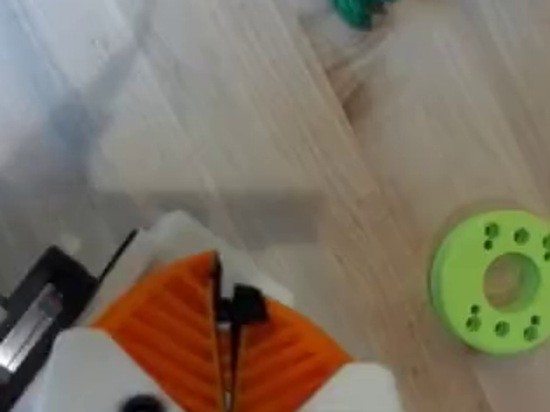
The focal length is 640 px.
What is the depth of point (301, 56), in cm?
38.1
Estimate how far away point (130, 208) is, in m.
0.374
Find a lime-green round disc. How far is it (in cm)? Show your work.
Location: (507, 329)
Opposite edges: (502, 212), (502, 353)
Size in the image = 353 - 212 = 141 px
Real size ≈ 8.6 cm
Distance from the camera = focal length * real size / size in the image = 640 * 8.6 / 141 = 39.0 cm
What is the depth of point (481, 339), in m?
0.387
